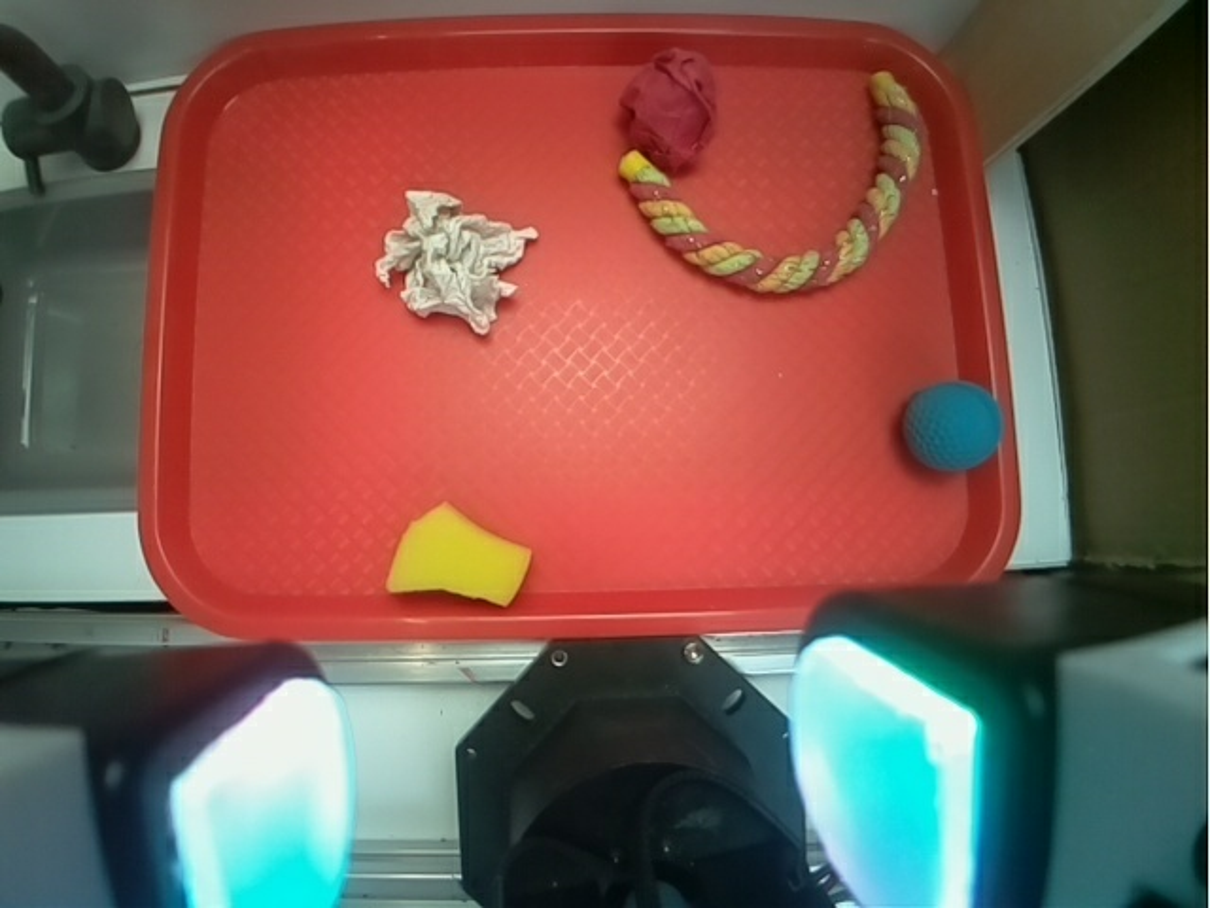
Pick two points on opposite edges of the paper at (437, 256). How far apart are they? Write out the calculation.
True size ≈ 6.8 cm
Edges: (386, 235), (515, 288)
Size in pixels = √((515 − 386)² + (288 − 235)²) = 139 px
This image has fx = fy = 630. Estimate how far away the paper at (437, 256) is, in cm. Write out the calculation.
Depth = focal length × true size / size in pixels = 630 × 6.8 / 139 = 30.8 cm
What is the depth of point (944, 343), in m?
0.304
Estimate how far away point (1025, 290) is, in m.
0.309
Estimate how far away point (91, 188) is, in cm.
30.0
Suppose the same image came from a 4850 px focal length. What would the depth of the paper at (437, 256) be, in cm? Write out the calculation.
Depth = focal length × true size / size in pixels = 4850 × 6.8 / 139 = 237.3 cm
